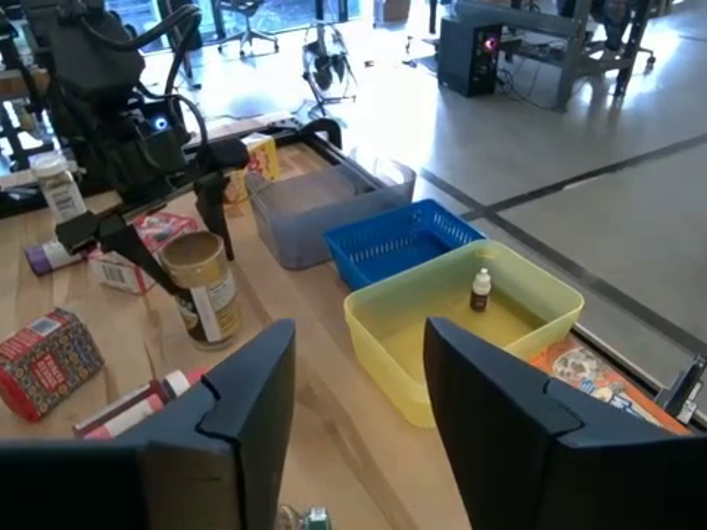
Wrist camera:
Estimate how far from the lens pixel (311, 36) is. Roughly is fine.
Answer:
Around 3.4 m.
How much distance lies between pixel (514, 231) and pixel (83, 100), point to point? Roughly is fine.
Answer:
Around 2.0 m.
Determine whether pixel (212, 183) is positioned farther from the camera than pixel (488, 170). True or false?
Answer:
False.
